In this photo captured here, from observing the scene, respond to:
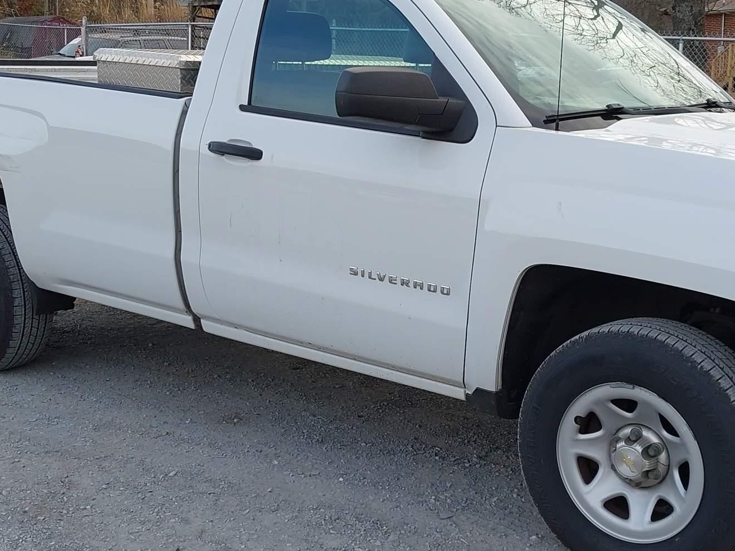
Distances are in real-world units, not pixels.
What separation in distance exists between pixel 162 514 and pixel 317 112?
1.61 m

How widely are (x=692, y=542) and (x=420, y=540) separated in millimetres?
1018

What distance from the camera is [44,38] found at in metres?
29.0

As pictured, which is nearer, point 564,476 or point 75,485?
point 564,476

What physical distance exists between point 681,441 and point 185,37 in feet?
54.2

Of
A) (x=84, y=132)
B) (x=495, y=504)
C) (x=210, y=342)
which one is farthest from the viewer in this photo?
(x=210, y=342)

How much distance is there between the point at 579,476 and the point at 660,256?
2.64ft

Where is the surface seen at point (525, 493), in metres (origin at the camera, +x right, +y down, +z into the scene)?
(0.62, 0.86, 4.25)

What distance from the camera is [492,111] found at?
3.69 m

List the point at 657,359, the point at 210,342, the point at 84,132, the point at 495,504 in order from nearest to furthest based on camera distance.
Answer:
the point at 657,359, the point at 495,504, the point at 84,132, the point at 210,342

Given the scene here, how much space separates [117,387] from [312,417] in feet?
3.58

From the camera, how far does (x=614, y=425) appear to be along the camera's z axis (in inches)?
136

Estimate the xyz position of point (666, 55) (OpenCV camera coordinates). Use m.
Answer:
(1.34, -0.99, 4.78)

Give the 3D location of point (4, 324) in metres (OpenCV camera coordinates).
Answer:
(-1.76, 0.24, 5.48)

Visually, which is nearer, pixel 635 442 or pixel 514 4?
pixel 635 442

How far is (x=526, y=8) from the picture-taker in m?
4.32

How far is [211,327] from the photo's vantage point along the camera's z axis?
4.70 meters

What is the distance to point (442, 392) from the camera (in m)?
3.96

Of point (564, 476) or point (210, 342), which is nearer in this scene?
point (564, 476)

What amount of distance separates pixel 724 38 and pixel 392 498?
418 inches

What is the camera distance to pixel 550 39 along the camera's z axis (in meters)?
4.18

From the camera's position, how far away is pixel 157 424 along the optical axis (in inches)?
198

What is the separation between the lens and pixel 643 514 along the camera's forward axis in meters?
3.43
